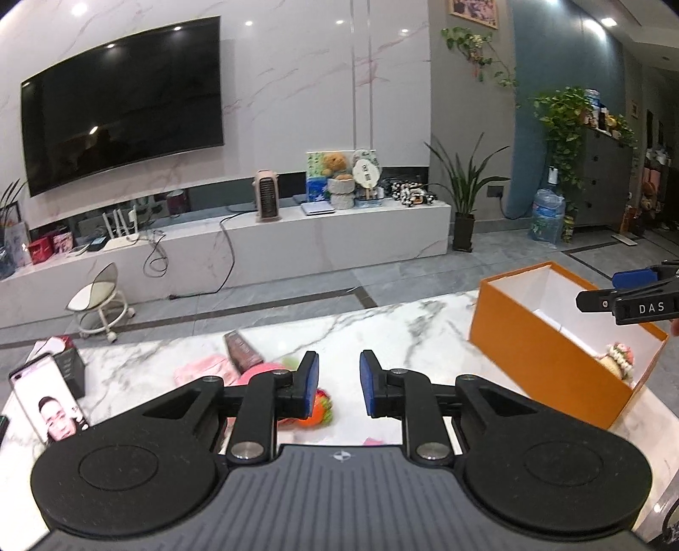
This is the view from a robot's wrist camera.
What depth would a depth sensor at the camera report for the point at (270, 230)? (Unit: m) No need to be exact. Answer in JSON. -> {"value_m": 1.5}
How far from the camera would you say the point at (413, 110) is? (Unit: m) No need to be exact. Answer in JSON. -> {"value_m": 1.7}
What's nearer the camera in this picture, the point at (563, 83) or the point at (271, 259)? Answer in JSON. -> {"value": "point at (271, 259)"}
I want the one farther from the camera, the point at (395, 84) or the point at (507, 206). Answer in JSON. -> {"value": "point at (507, 206)"}
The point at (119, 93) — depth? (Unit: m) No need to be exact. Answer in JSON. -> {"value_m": 1.0}
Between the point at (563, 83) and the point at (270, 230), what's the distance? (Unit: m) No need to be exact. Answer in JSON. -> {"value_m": 2.7}
